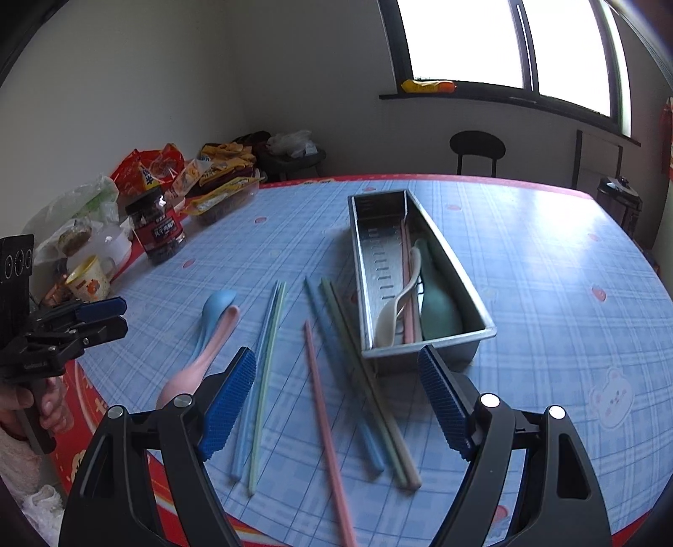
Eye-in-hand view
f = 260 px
Report the depth value at the surface at (432,396). Measure in cm. Round it. Just the number.
=> 9
Estimate the camera's range to the tabletop at pixel (547,269). Measure in cm. Round it. Just the number.
=> 24
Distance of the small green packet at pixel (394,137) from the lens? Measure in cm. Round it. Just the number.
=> No small green packet in this image
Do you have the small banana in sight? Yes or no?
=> No
